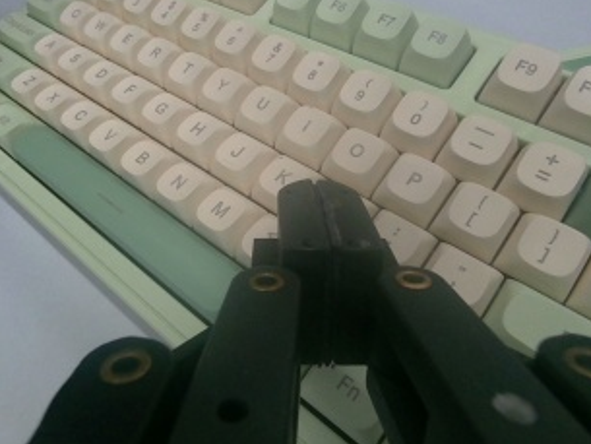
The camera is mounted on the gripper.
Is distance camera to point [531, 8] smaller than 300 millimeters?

Yes

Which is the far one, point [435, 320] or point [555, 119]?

It's point [555, 119].

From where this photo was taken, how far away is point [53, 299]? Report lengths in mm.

The camera is 156 millimeters from point [53, 299].

